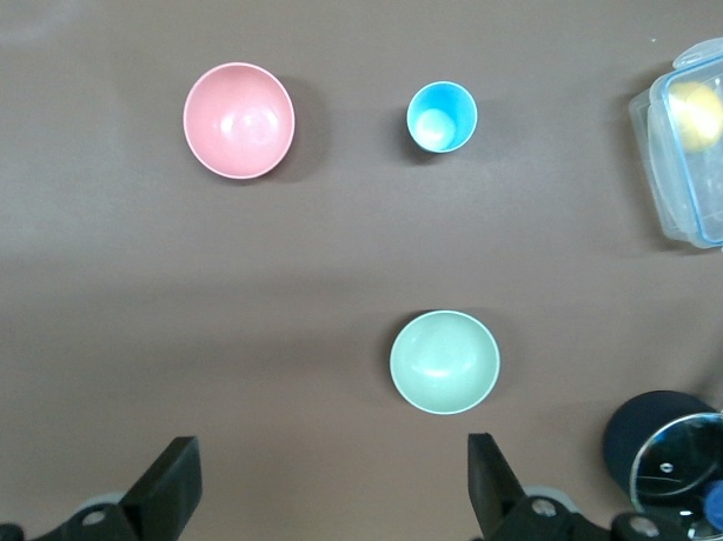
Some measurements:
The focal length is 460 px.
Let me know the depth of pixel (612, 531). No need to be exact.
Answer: Roughly 4 inches
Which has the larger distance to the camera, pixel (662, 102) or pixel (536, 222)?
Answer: Pixel (536, 222)
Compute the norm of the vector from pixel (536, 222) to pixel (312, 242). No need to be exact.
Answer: Roughly 12 inches
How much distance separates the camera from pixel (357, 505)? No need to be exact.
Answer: Roughly 26 inches
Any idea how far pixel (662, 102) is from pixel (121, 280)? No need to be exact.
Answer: Roughly 28 inches
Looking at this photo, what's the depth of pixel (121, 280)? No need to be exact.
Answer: Roughly 25 inches
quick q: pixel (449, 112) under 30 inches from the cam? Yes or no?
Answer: Yes
